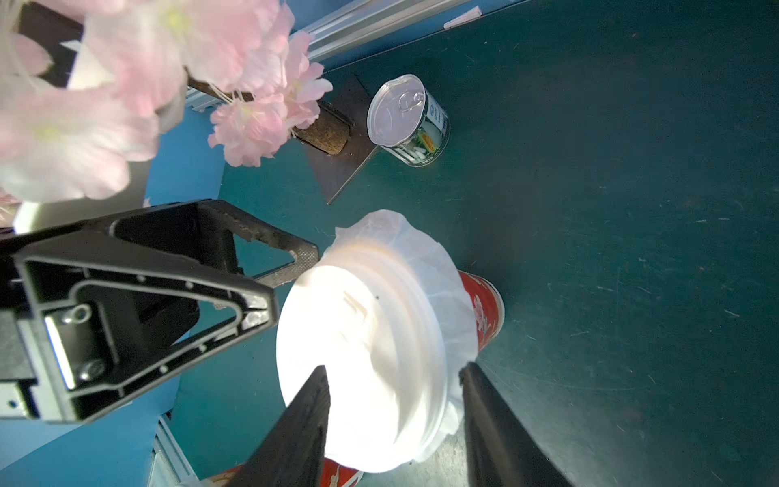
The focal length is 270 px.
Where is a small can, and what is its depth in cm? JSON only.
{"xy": [407, 119], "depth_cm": 28.7}
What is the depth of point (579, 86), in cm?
25.1
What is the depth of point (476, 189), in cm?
29.2
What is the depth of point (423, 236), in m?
0.136
